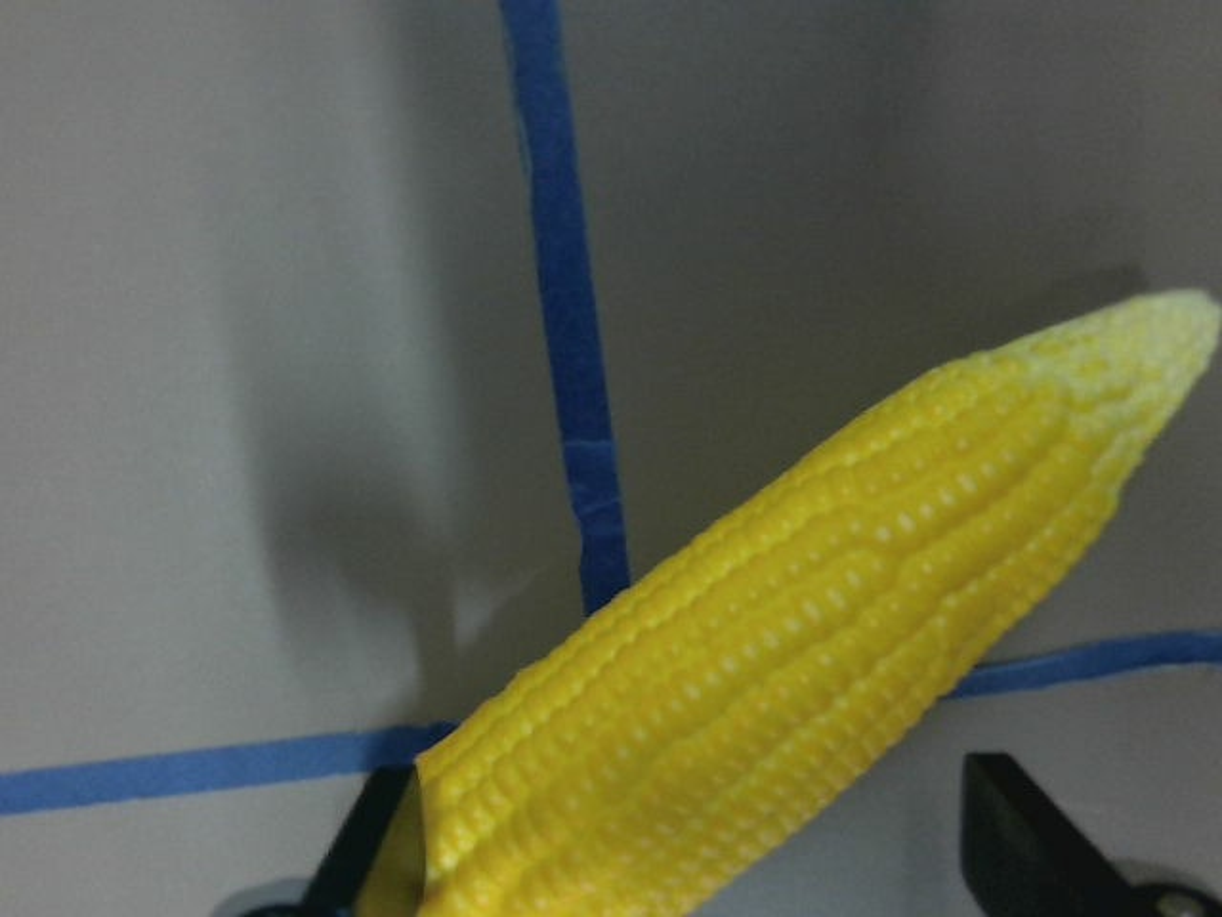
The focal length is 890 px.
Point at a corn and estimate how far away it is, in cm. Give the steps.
Location: (736, 688)
Edge pixels: (740, 509), (908, 726)
Size in the image = sqrt((908 - 740)^2 + (726 - 509)^2) = 274 px
Actual size: about 4.5 cm
Distance = focal length * actual size / size in the image = 890 * 4.5 / 274 = 14.6 cm
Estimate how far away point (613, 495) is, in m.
0.177
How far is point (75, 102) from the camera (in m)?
0.158
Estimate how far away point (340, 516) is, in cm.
17.7
